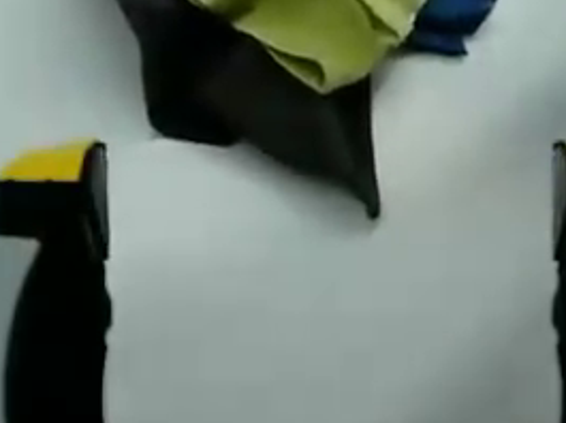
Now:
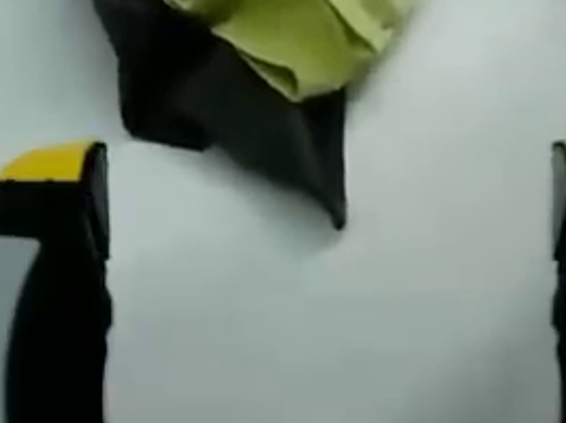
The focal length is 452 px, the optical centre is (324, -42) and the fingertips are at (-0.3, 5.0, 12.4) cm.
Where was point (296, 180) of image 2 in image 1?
[329, 172]
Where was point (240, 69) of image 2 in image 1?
[266, 63]
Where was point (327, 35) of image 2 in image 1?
[352, 25]
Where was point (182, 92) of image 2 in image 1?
[208, 87]
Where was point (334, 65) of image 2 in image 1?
[359, 55]
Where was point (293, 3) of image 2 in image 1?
out of view
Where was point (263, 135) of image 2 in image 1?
[293, 128]
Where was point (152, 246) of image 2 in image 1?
[181, 243]
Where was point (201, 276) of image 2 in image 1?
[232, 271]
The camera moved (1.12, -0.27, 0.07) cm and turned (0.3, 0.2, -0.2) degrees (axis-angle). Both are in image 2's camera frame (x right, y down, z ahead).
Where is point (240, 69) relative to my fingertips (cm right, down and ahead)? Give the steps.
Match in image 1: (266, 63)
Lens distortion: small
Without the rotation = (266, 63) rotated by (-0.3, -0.2, 0.2) degrees = (264, 65)
Parallax in x = 264 − 240 = 24 px
Pixels from centre = 264 − 324 = -60 px
Depth = (focal length × move right − pixels from centre × move ahead) / parallax = (452 × 1.12 − (-60) × 0.07) / 24 = (506.24 − (-4.2)) / 24 = 510.44 / 24 = 21.3 cm
Right of the camera ≈ -4.1 cm
Down from the camera ≈ 5.4 cm
Offset = (right, down, depth) − fingertips = (-4.1, 5.4, 21.3) − (-0.3, 5.0, 12.4) = (-3.8, 0.4, 8.9) cm
Between the fingers? no
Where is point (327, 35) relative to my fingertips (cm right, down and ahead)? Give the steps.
Match in image 1: (352, 25)
Lens distortion: small
Without the rotation = (352, 25) rotated by (-0.3, -0.2, 0.2) degrees = (350, 28)
Parallax in x = 350 − 327 = 23 px
Pixels from centre = 350 − 324 = 26 px
Depth = (focal length × move right − pixels from centre × move ahead) / parallax = (452 × 1.12 − 26 × 0.07) / 23 = (506.24 − 1.82) / 23 = 504.42 / 23 = 21.9 cm
Right of the camera = (x − centre x) × depth / focal length = (327 − 324) × 21.9 / 452 = 0.1 cm
Down from the camera = (y − centre y) × depth / focal length = (35 − (-42)) × 21.9 / 452 = 3.7 cm
Offset = (right, down, depth) − fingertips = (0.1, 3.7, 21.9) − (-0.3, 5.0, 12.4) = (0.4, -1.3, 9.5) cm
Between the fingers? no
